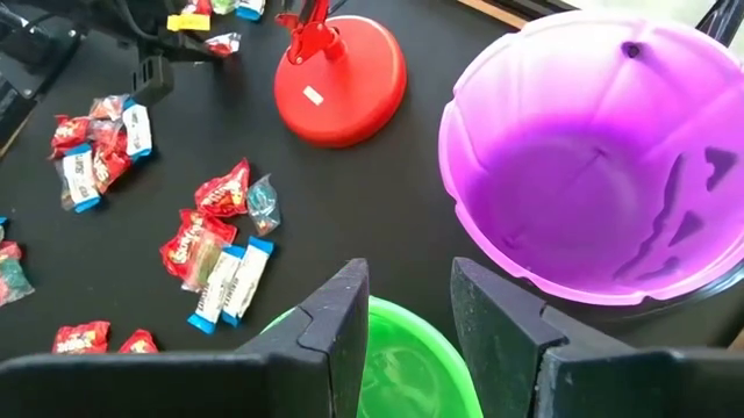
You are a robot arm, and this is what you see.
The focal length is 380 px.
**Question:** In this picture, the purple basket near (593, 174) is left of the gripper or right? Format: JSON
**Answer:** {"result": "right"}

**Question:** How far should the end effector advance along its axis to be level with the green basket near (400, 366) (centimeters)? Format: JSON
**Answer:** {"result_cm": 17.0}

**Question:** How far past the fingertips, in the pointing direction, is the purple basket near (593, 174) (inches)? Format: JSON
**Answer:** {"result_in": 8.7}

